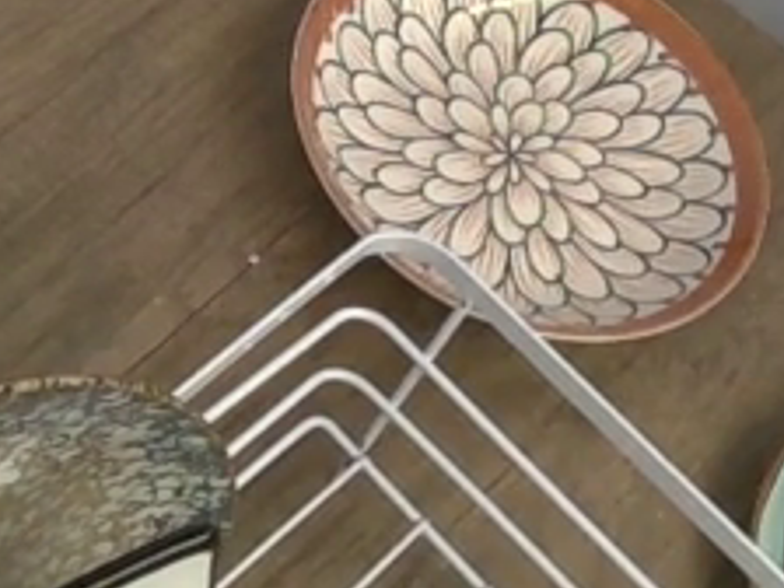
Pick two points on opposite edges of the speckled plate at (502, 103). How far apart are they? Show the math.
Actual span ≈ 20.8 cm
Edge pixels: (312, 1), (754, 251)
Span in pixels = √((754 - 312)² + (251 - 1)²) = 508 px
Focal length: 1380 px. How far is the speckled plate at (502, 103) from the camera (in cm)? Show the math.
Depth = focal length × actual span / span in pixels = 1380 × 20.8 / 508 = 56.5 cm
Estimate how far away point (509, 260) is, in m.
0.554
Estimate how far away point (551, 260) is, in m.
0.559
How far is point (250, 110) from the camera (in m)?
0.578
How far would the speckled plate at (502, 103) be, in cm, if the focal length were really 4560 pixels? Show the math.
Depth = focal length × actual span / span in pixels = 4560 × 20.8 / 508 = 186.7 cm
